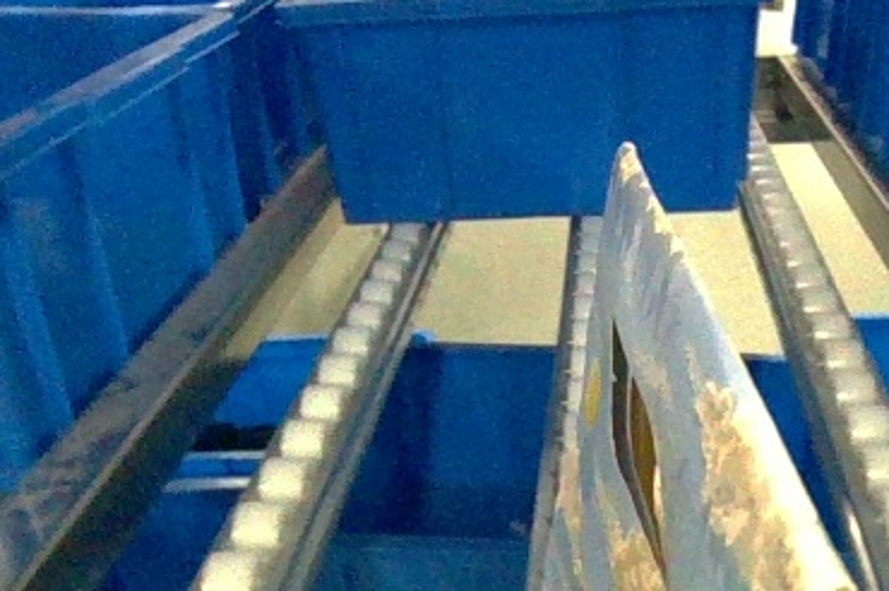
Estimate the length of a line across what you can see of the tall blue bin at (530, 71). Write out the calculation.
Physical size ≈ 32.1 cm
Edge pixels: (314, 81), (753, 62)
Size in pixels = sqrt((753 - 314)^2 + (81 - 62)^2) = 439 px
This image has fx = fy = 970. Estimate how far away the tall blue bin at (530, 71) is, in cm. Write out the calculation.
Depth = focal length * physical size / size in pixels = 970 * 32.1 / 439 = 70.9 cm
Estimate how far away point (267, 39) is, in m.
0.708
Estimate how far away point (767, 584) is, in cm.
6.7
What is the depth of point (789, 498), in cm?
6.9
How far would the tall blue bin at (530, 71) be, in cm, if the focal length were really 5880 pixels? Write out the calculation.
Depth = focal length * physical size / size in pixels = 5880 * 32.1 / 439 = 429.9 cm
